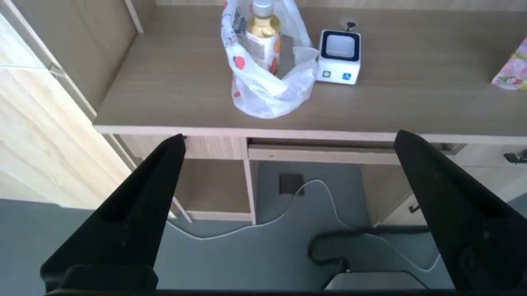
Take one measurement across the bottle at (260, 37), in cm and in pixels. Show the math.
Physical size: about 6.6 cm
Edge pixels: (247, 37), (280, 37)
Size in pixels = 280 - 247 = 33 px
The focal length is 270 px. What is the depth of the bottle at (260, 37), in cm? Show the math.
Distance from the camera = focal length * physical size / size in pixels = 270 * 6.6 / 33 = 54.0 cm
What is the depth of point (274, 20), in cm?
52.4
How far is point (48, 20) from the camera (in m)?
0.477
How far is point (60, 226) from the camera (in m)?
1.163
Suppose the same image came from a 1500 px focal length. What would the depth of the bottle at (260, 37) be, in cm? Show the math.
Distance from the camera = focal length * physical size / size in pixels = 1500 * 6.6 / 33 = 300.0 cm
